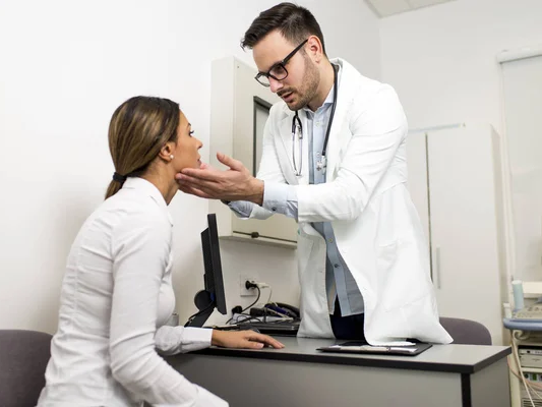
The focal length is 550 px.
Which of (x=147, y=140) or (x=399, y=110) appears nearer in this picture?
(x=147, y=140)

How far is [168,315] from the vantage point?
1210mm

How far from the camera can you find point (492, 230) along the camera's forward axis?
3.25 metres

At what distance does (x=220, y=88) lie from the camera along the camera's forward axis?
2153 millimetres

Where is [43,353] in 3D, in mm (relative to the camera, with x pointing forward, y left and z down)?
(1278, 531, 350)

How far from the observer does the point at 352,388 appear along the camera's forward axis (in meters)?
1.20

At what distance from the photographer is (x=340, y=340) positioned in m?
1.58

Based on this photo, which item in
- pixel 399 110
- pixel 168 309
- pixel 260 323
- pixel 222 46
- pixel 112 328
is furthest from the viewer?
pixel 222 46

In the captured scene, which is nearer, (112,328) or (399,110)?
(112,328)

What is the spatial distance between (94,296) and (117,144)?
1.18 ft

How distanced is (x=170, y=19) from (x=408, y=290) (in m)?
1.25

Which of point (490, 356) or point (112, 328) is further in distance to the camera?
point (490, 356)

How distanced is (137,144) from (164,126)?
0.08 meters

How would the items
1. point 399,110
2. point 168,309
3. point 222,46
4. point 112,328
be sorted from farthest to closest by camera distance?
point 222,46
point 399,110
point 168,309
point 112,328

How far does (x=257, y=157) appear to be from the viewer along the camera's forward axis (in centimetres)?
230

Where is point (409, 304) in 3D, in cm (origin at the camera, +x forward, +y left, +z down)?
(147, -37, 27)

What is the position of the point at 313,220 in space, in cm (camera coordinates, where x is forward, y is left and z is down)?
(144, -11, 4)

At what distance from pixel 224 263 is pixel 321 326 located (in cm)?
65

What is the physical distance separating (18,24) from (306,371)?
1116 mm

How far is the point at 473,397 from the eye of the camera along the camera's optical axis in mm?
1093

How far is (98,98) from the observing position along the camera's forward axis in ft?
5.35

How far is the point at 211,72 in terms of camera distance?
218cm

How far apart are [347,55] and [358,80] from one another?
6.44ft
